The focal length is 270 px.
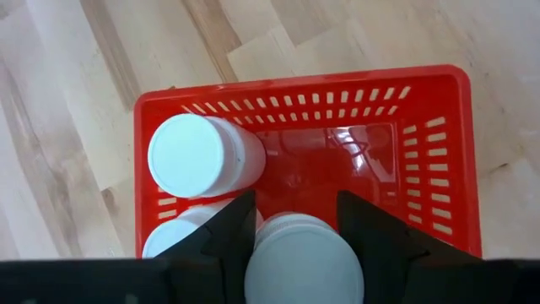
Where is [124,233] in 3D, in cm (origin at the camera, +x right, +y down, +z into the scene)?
(-11.0, 5.8, 20.2)

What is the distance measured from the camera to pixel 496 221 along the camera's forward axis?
0.160 metres

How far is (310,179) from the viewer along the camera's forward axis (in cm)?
17.0

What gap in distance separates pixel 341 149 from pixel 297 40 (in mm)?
80

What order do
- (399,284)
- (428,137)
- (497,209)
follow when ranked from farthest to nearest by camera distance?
(497,209)
(428,137)
(399,284)

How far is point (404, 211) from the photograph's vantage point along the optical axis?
161 millimetres

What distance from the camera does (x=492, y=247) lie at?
0.526ft

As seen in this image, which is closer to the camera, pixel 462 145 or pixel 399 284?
pixel 399 284

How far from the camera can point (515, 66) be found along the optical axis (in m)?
0.161

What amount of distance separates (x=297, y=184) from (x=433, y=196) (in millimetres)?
74

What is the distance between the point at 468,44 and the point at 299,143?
0.394 feet

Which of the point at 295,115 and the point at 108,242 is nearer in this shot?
the point at 295,115

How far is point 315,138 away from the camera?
0.169m

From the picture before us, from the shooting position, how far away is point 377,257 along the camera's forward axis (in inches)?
2.85

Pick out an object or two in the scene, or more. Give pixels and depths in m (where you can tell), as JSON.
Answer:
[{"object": "neighbour", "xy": [202, 156]}, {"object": "bottle", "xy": [305, 262], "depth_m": 0.075}, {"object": "basket", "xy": [439, 169], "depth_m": 0.128}]

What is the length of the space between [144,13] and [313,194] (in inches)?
7.23

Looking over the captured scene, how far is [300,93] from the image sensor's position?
4.91 inches

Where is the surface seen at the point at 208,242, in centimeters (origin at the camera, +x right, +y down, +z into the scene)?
(-1.5, 2.1, 6.5)
